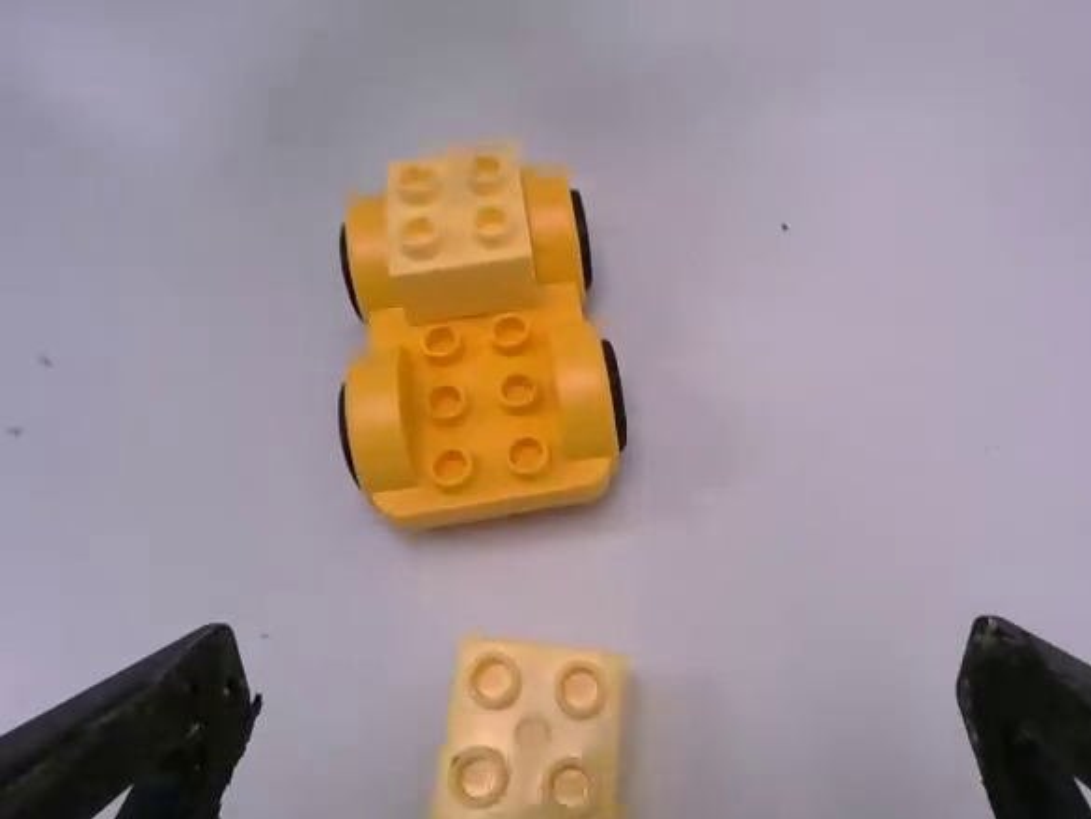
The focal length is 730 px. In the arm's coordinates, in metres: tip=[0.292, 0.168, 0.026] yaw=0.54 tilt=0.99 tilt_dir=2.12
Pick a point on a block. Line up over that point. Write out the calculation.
Block: at (528, 758)
Where the gripper would land: (607, 710)
Error right in the image ~ -0.014 m
Error up in the image ~ -0.008 m
Image right, in the arm's axes = (cos(yaw), sin(yaw)) = (cos(0.54), sin(0.54)) = (0.858, 0.514)
Image up, in the arm's axes = (-sin(yaw), cos(yaw)) = (-0.514, 0.858)
Move = error right * image right + error up * image up = -0.014 * (0.858, 0.514) + (-0.008) * (-0.514, 0.858) = (-0.008, -0.014) m
New position = tip + move = (0.292, 0.168) + (-0.008, -0.014) = (0.284, 0.154) m
Length of the move = sqrt((-0.008)**2 + (-0.014)**2) = 0.016 m
Already lined up (within 0.02 m)? 0.016 < 0.02, so yes
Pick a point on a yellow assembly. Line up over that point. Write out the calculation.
Yellow assembly: at (482, 409)
Where the gripper would land: (607, 710)
Error right in the image ~ -0.027 m
Error up in the image ~ 0.062 m
Image right, in the arm's axes = (cos(yaw), sin(yaw)) = (cos(0.54), sin(0.54)) = (0.858, 0.514)
Image up, in the arm's axes = (-sin(yaw), cos(yaw)) = (-0.514, 0.858)
Move = error right * image right + error up * image up = -0.027 * (0.858, 0.514) + 0.062 * (-0.514, 0.858) = (-0.055, 0.039) m
New position = tip + move = (0.292, 0.168) + (-0.055, 0.039) = (0.237, 0.207) m
Length of the move = sqrt((-0.055)**2 + 0.039**2) = 0.067 m
Already lined up (within 0.02 m)? 0.067 >= 0.02, so no
